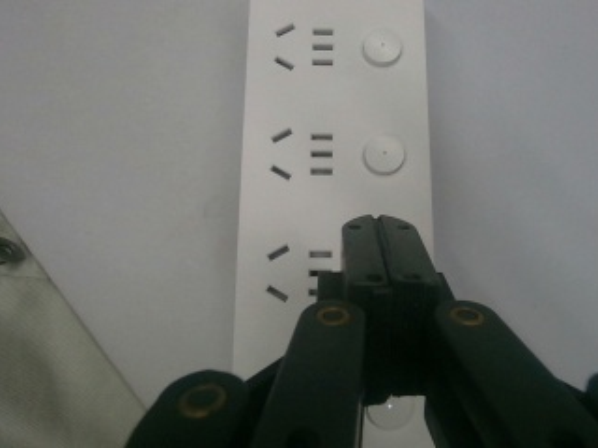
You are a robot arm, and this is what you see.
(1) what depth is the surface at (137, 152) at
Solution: 18.1 cm.
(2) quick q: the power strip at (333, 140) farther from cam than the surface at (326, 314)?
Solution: Yes.
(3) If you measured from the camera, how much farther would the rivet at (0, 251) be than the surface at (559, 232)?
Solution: 4.0 cm.
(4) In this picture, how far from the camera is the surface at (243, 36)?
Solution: 18.9 cm.
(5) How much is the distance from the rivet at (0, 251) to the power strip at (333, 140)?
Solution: 17.0 cm.
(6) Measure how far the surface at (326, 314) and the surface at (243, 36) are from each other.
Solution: 15.8 cm.
